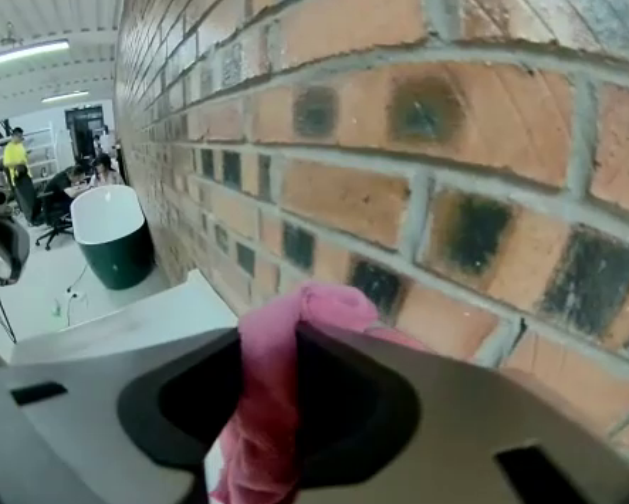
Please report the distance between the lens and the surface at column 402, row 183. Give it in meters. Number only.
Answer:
0.119
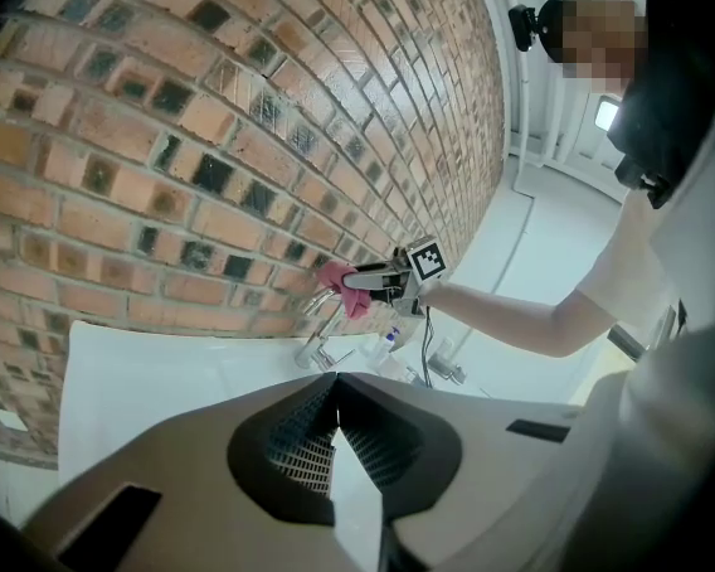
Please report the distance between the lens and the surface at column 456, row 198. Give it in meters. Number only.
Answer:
0.814
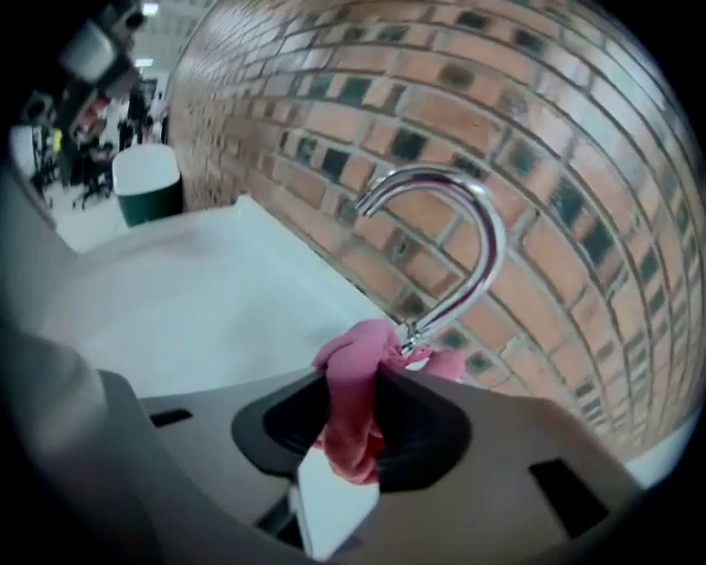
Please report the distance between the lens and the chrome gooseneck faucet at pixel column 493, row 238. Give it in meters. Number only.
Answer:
0.104
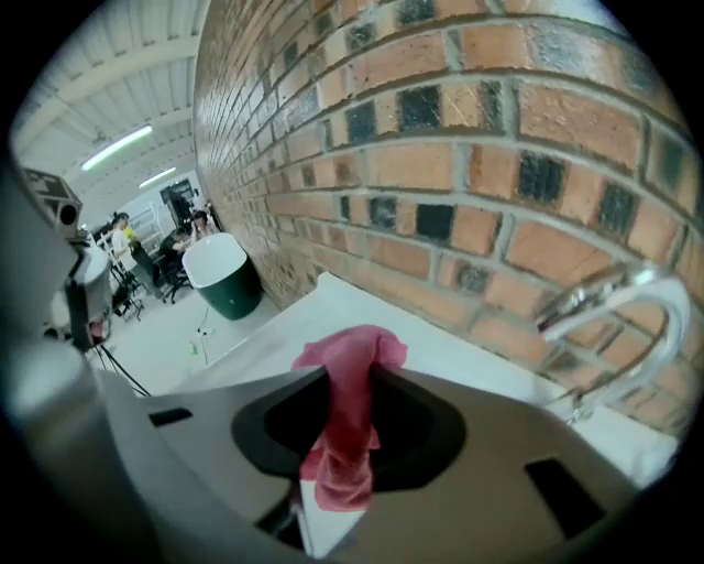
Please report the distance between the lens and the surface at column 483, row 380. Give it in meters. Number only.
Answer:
0.187
